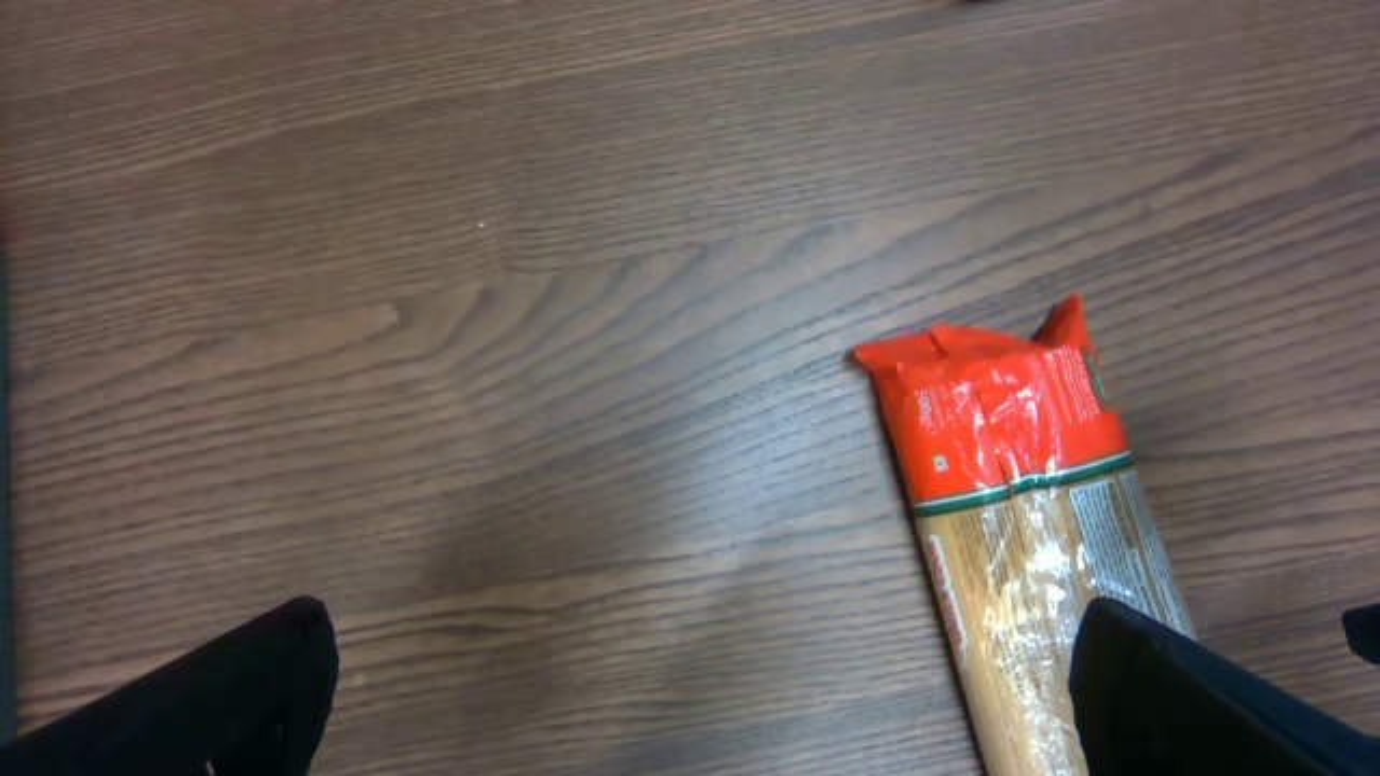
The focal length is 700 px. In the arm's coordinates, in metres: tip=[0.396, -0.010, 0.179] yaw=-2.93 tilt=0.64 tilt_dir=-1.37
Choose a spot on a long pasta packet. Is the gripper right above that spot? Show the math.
Long pasta packet: pixel (1014, 537)
Going straight down, the gripper lands at: (682, 559)
Offset right in the image ~ 0.118 m
Offset up in the image ~ 0.011 m
Image right, in the arm's axes = (cos(yaw), sin(yaw)) = (cos(-2.93), sin(-2.93)) = (-0.978, -0.210)
Image up, in the arm's axes = (-sin(yaw), cos(yaw)) = (0.210, -0.978)
Move = offset right * image right + offset up * image up = 0.118 * (-0.978, -0.210) + 0.011 * (0.210, -0.978) = (-0.113, -0.036) m
Target = tip + move = (0.396, -0.010) + (-0.113, -0.036) = (0.283, -0.046) m
Length of the move = sqrt((-0.113)**2 + (-0.036)**2) = 0.119 m
Lined up (within 0.02 m)? 0.119 >= 0.02, so no
